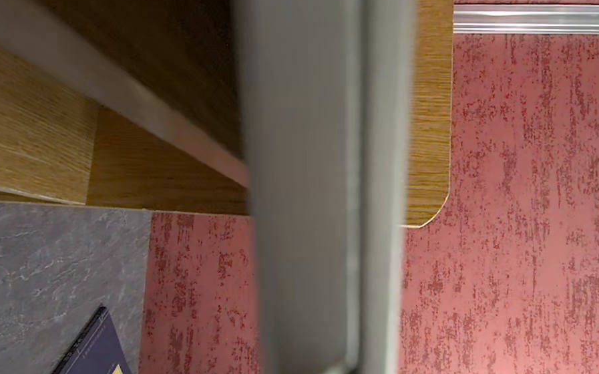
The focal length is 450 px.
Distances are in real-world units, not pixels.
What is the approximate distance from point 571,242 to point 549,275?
0.061 m

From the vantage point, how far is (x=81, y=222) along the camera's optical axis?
0.579 meters

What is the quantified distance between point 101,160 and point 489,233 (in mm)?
622

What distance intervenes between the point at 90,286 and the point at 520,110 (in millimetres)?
696

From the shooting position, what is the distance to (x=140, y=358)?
2.658ft

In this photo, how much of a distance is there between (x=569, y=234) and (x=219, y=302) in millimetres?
596

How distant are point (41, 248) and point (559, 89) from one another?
0.778 m

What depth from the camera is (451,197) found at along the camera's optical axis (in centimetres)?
74.1

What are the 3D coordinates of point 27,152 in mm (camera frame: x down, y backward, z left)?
(-17, -251, 144)

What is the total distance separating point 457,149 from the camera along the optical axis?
746mm

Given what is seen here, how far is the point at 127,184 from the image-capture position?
29.6 cm

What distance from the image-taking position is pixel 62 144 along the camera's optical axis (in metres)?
0.276

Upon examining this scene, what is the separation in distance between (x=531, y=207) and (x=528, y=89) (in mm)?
187

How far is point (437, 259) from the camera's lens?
73.8 cm

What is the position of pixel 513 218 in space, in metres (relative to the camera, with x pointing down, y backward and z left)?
(0.048, -0.722, -0.357)

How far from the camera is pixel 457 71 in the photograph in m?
0.754

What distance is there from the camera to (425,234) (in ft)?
2.442

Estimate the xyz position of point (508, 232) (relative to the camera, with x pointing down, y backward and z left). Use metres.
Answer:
(0.070, -0.722, -0.348)
